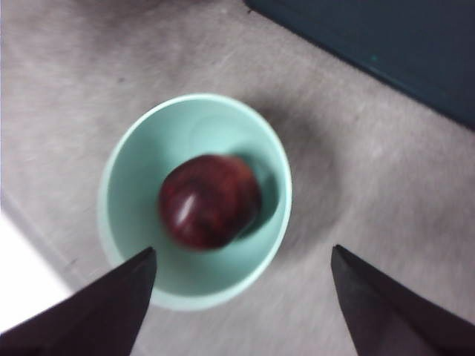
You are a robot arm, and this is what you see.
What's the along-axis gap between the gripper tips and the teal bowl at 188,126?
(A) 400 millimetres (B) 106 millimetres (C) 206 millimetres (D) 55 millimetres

(B)

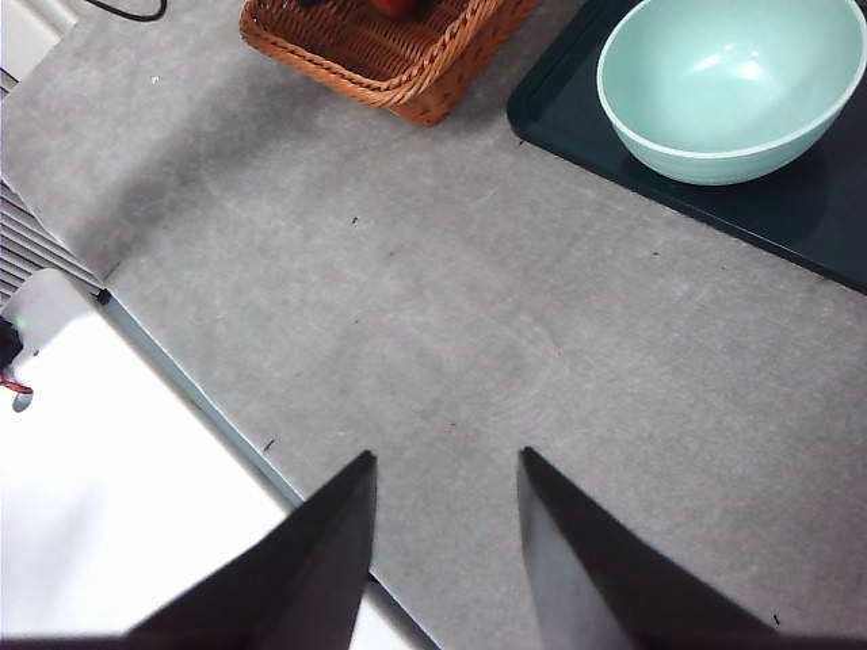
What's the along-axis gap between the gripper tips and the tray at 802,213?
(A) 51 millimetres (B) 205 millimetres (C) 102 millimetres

(B)

